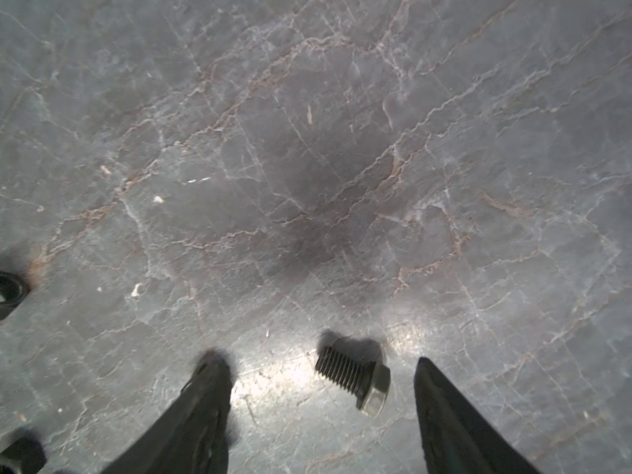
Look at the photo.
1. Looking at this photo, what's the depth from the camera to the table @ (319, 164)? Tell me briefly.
Looks like 5.1 in.
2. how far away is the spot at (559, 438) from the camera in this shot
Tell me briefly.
The spot at (559, 438) sits about 5.6 in away.
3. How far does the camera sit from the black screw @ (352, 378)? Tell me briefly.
I'd say 5.0 in.
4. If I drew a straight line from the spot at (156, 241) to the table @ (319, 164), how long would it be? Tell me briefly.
Around 3.6 in.
